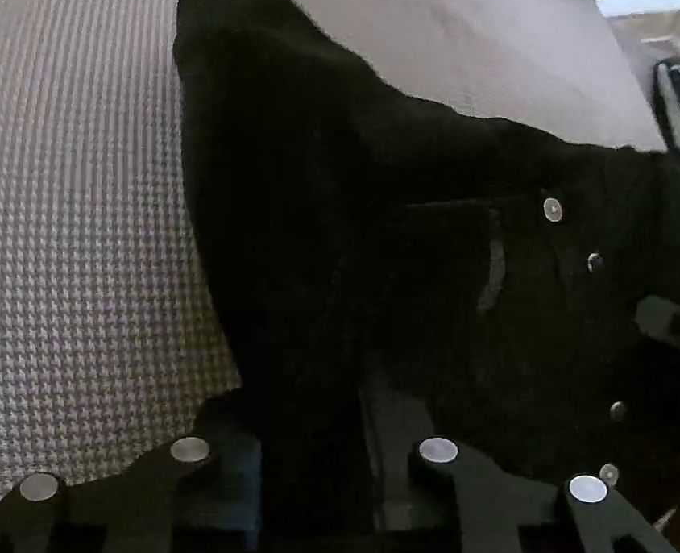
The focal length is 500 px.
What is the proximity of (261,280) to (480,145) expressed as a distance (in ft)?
0.313

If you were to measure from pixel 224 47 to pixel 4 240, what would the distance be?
0.082 meters

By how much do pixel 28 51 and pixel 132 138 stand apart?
1.92 inches

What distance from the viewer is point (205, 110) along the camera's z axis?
123 mm

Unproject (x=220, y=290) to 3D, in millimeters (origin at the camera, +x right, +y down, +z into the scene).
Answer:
(-30, 4, 122)

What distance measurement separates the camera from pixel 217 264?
0.122 metres

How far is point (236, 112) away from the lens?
0.126 metres

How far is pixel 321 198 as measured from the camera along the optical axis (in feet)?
0.443

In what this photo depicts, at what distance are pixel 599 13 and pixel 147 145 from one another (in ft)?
2.348

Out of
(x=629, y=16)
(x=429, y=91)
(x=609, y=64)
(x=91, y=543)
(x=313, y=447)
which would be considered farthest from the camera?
(x=629, y=16)

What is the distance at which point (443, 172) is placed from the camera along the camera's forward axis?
0.160m

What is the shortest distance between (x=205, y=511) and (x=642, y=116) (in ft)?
2.158

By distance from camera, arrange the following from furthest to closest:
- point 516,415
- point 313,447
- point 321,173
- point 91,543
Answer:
point 516,415 → point 321,173 → point 313,447 → point 91,543

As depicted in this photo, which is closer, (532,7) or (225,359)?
(225,359)

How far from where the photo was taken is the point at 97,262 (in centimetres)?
12.8

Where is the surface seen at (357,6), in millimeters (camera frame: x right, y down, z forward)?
(11, -138, 229)

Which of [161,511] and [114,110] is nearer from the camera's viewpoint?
[161,511]

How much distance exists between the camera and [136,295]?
13.3 cm

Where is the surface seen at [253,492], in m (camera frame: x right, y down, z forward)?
(-0.014, 0.037, 0.078)

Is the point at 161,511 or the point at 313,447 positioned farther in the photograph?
the point at 313,447

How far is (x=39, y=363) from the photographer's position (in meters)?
0.112

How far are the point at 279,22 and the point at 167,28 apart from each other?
0.050 meters

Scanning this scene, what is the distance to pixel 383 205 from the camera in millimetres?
151
